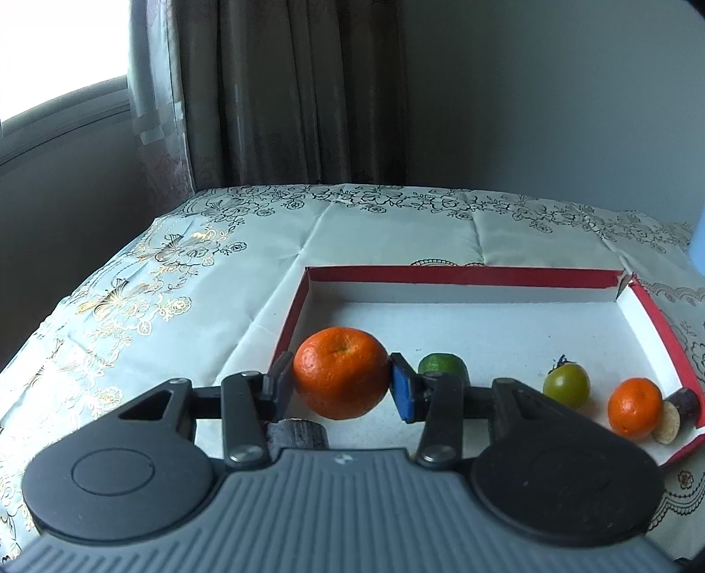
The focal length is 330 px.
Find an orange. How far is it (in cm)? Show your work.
Location: (341, 366)
Endpoints: (296, 381), (388, 364)
Size in the image = sqrt((388 - 296)^2 + (381 - 364)^2) = 94 px
True size: about 3.8 cm
Depth = focal length * true size / size in the image = 330 * 3.8 / 94 = 13.3 cm
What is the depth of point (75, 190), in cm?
52.5
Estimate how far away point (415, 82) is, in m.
1.03
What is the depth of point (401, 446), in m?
0.17
